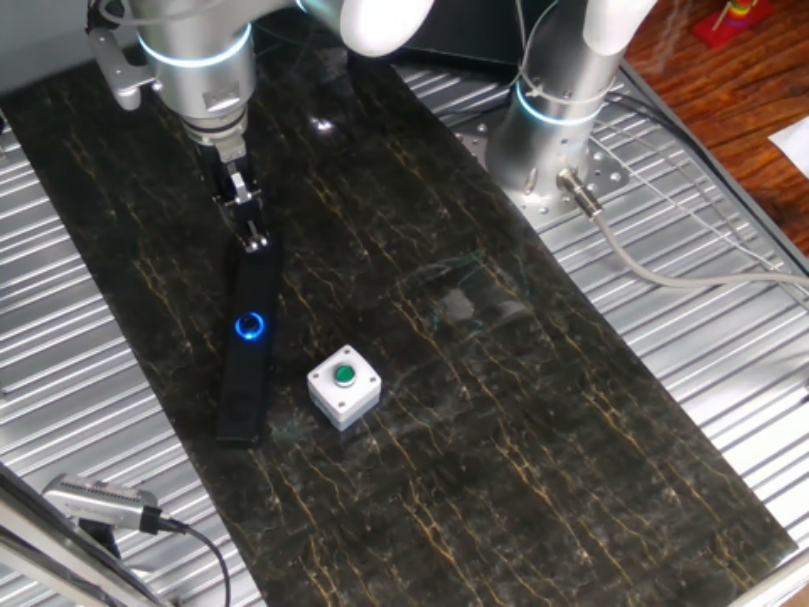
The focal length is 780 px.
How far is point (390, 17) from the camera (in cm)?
62.7
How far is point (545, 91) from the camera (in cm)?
104.4
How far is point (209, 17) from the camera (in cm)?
64.1
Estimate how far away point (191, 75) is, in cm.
69.2
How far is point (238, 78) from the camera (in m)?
0.720
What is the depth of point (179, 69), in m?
0.699
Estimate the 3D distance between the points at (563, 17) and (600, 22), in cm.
5.5
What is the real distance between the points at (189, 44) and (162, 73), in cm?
5.6
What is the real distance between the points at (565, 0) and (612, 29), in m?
0.066
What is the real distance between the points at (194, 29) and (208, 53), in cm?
3.0
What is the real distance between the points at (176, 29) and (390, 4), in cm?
17.9
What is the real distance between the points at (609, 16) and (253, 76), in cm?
43.3
